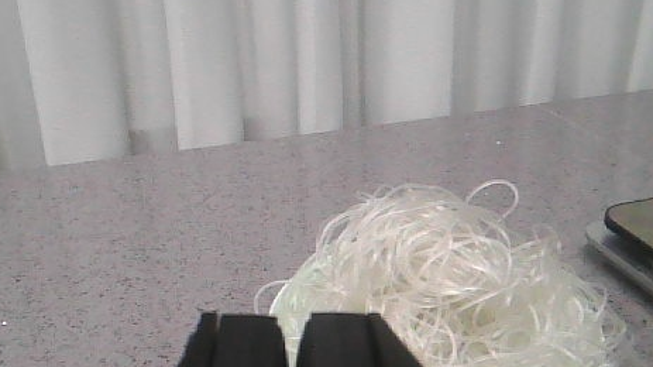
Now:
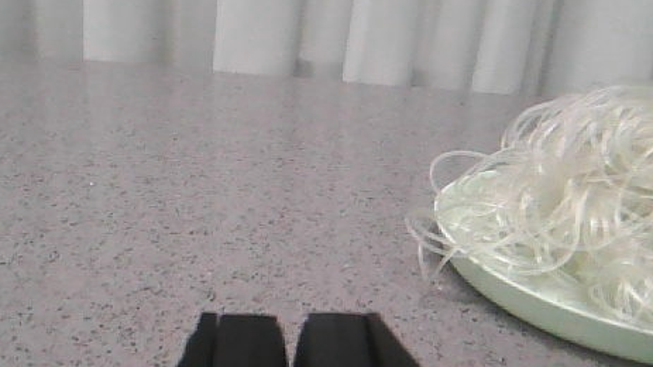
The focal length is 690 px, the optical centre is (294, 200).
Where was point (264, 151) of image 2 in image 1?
[109, 274]
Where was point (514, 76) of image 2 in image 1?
[335, 113]
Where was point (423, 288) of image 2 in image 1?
out of view
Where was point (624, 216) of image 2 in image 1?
[415, 324]
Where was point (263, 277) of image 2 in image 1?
out of view
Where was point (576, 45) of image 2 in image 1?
[383, 73]
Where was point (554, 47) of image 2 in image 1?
[365, 77]
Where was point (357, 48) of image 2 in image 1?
[185, 117]
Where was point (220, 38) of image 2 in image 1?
[47, 135]
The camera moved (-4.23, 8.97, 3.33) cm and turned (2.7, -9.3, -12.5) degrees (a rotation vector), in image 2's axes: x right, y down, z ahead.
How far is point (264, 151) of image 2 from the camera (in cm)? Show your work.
In image 1: (109, 274)
Lens distortion: small
Without the rotation = (109, 274) rotated by (-2.7, 9.3, 12.5) degrees = (209, 275)
Shift in y = 275 - 151 = 124 px
Pixels from centre = 275 - 200 = 75 px
Depth = (focal length * move down - pixels from centre * move ahead) / shift = (690 * 8.97 - 75 * 3.33) / 124 = (6189.3 - 249.75) / 124 = 5939.55 / 124 = 47.9 cm
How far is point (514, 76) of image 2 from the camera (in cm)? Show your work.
In image 1: (335, 113)
Lens distortion: small
Without the rotation = (335, 113) rotated by (-2.7, 9.3, 12.5) degrees = (463, 167)
Shift in y = 167 - 76 = 91 px
Pixels from centre = 167 - 200 = -33 px
Depth = (focal length * move down - pixels from centre * move ahead) / shift = (690 * 8.97 - (-33) * 3.33) / 91 = (6189.3 - (-109.89)) / 91 = 6299.19 / 91 = 69.2 cm
